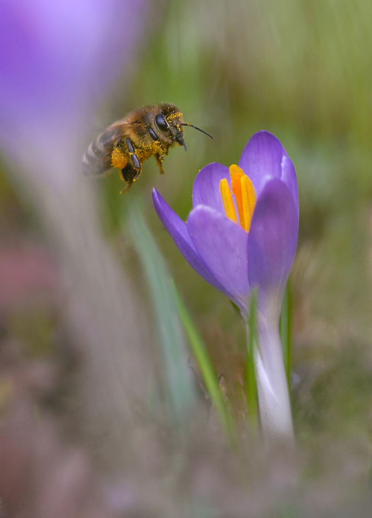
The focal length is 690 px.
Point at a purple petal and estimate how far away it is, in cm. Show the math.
Position in the image: (272, 237)
Edge pixels: (266, 290), (278, 180)
Size in the image = √((278 - 266)² + (290 - 180)²) = 111 px
Real size ≈ 1.4 cm
Distance from the camera = focal length × real size / size in the image = 690 × 1.4 / 111 = 8.7 cm
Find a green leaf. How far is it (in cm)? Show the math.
Position in the image: (164, 319)
Edge pixels: (135, 201), (186, 418)
Size in the image = √((186 - 135)² + (418 - 201)²) = 223 px
Real size ≈ 3.5 cm
Distance from the camera = focal length × real size / size in the image = 690 × 3.5 / 223 = 10.8 cm
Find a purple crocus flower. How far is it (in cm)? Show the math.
Position in the image: (246, 249)
Edge pixels: (250, 139), (275, 434)
Size in the image = √((275 - 250)² + (434 - 139)²) = 296 px
Real size ≈ 4.0 cm
Distance from the camera = focal length × real size / size in the image = 690 × 4.0 / 296 = 9.3 cm
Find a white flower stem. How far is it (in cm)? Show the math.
Position in the image: (272, 383)
Edge pixels: (261, 313), (278, 439)
Size in the image = √((278 - 261)² + (439 - 313)²) = 127 px
Real size ≈ 1.8 cm
Distance from the camera = focal length × real size / size in the image = 690 × 1.8 / 127 = 9.8 cm
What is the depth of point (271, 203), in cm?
8.6
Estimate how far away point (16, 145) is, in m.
0.119
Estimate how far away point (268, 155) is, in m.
0.105
